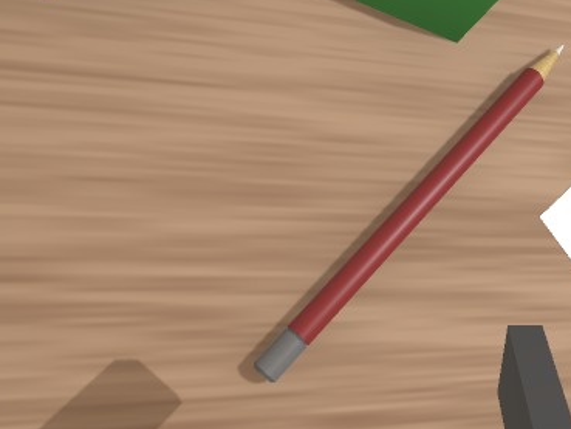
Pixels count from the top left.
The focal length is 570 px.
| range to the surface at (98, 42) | 6 inches |
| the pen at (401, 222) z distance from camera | 6 inches |
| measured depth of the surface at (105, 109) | 6 inches |
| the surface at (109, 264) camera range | 6 inches |
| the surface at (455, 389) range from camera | 6 inches |
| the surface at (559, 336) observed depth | 7 inches |
